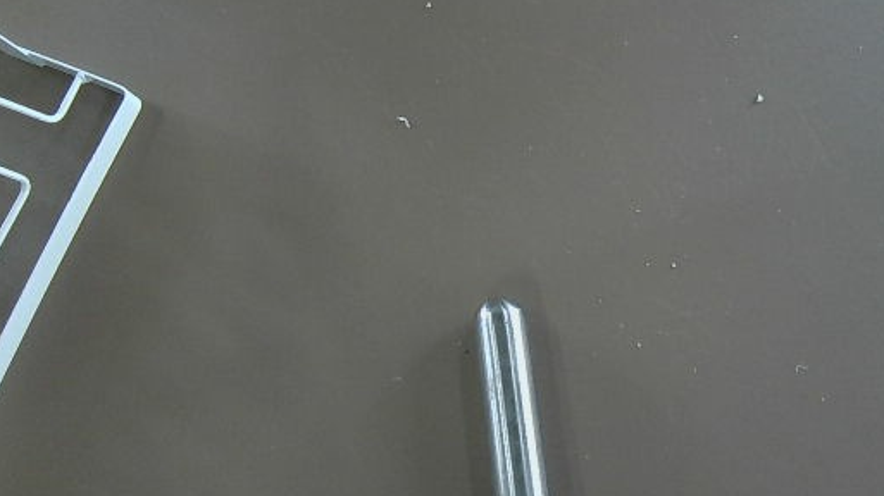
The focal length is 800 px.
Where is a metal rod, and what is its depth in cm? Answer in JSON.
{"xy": [502, 334], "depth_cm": 36.3}
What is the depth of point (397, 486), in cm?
35.5
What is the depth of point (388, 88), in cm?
39.8
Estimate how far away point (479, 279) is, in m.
0.378
